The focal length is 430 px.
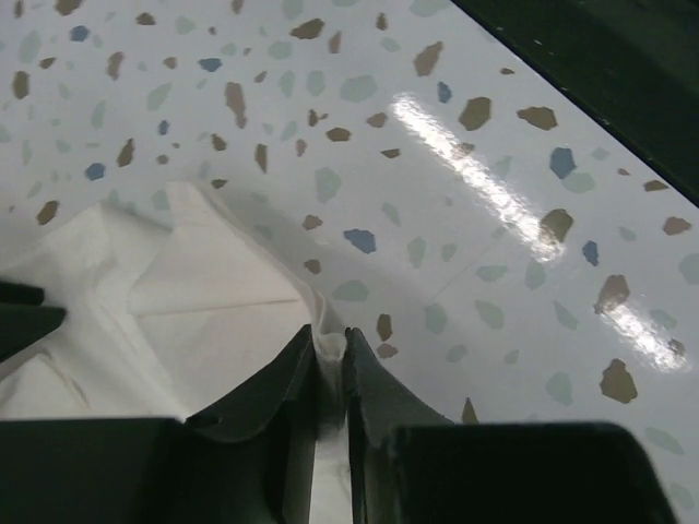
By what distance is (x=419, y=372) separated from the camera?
217 millimetres

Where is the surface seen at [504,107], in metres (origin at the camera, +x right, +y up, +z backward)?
(0.076, 0.081, -0.217)

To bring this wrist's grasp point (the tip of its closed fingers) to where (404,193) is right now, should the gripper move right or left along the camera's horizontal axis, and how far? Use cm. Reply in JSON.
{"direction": "right", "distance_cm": 3.4}

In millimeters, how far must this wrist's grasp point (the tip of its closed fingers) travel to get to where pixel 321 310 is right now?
79

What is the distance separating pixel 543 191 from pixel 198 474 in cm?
21.1

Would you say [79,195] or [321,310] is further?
[79,195]

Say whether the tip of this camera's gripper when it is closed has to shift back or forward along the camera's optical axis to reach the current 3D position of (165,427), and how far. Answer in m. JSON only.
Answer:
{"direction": "back", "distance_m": 0.114}

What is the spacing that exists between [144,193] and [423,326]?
0.626 ft

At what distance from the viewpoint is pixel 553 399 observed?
0.658 feet

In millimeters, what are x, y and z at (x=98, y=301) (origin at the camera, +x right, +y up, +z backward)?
(-158, -22, -259)

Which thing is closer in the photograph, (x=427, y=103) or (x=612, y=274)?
(x=612, y=274)

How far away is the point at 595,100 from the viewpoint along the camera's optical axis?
0.204 meters

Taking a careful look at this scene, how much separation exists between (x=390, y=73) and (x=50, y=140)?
23.7 cm

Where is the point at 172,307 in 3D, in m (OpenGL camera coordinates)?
(-0.105, -0.024, -0.241)

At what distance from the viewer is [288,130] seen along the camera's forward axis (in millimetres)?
245

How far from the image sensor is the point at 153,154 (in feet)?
0.877

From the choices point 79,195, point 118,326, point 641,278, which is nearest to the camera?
point 641,278

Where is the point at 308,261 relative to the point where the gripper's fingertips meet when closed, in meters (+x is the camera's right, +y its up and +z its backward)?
(-0.018, 0.027, -0.088)

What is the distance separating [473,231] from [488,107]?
0.065 m

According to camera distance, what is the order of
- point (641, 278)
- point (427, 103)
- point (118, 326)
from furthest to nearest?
point (118, 326), point (427, 103), point (641, 278)

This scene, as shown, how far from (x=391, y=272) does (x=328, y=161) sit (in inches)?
2.84

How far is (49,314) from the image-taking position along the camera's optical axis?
255 mm

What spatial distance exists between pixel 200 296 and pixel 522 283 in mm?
171

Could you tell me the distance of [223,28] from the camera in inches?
10.31

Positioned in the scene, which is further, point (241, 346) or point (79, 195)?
point (79, 195)

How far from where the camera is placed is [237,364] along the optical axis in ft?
0.757

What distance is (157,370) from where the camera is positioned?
0.804 feet
